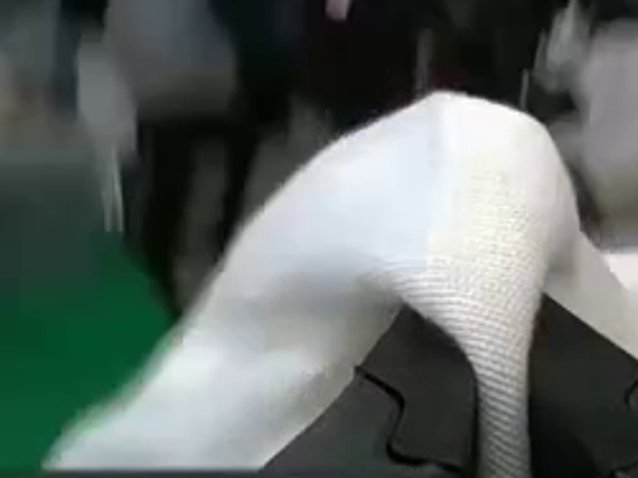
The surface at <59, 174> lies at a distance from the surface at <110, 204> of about 7.6 centimetres.
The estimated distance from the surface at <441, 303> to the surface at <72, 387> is 55.9 centimetres.
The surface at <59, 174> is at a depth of 67.2 centimetres.
